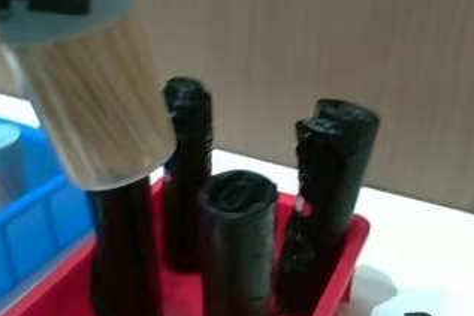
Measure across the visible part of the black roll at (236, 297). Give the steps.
True span ≈ 3.8 cm
Opposite edges: (204, 297), (272, 297)
Span in the image = 272 - 204 = 68 px
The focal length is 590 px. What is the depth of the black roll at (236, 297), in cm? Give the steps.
Distance = focal length * true span / span in the image = 590 * 3.8 / 68 = 33.0 cm
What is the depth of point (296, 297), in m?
0.440
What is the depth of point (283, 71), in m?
0.619
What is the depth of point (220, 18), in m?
0.623
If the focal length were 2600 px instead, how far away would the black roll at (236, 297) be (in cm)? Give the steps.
Distance = focal length * true span / span in the image = 2600 * 3.8 / 68 = 145.3 cm
